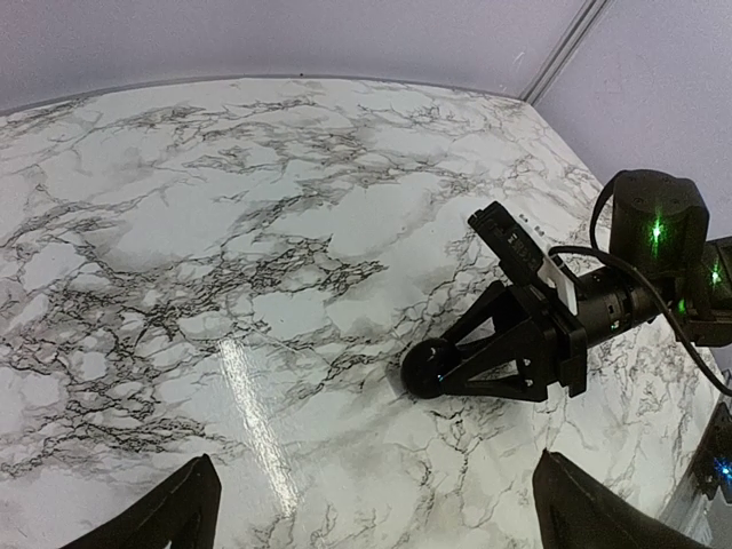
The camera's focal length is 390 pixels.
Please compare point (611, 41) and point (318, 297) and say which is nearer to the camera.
point (318, 297)
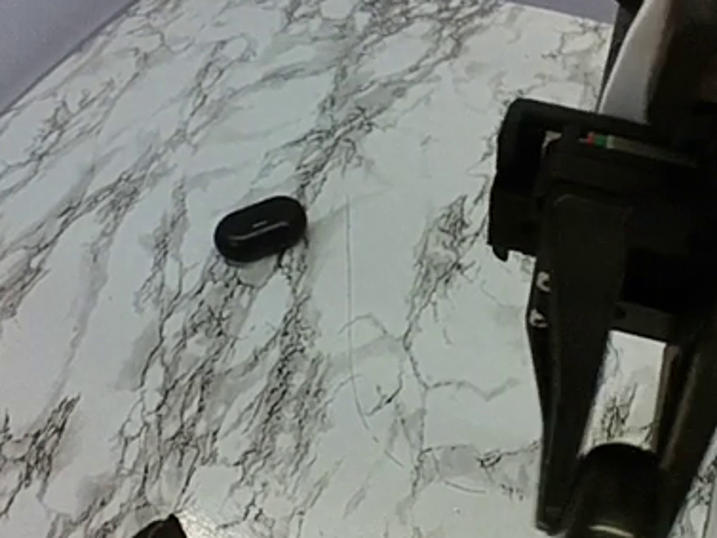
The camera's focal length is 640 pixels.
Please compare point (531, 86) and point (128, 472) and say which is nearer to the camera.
point (128, 472)
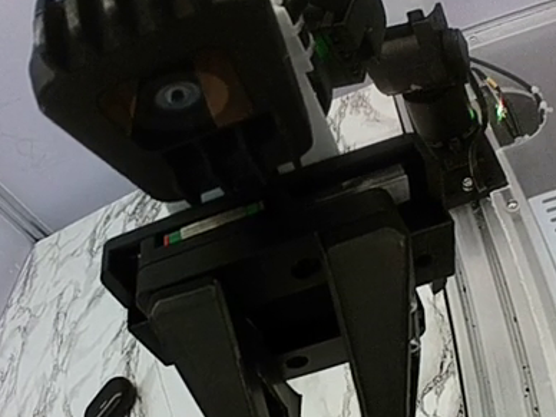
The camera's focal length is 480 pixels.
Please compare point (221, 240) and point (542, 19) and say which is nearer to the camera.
point (221, 240)
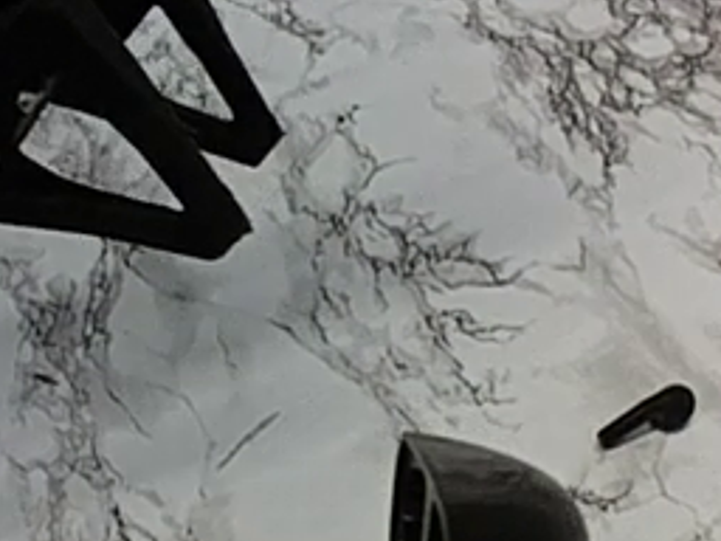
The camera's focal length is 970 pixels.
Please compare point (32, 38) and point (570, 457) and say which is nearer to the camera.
point (32, 38)
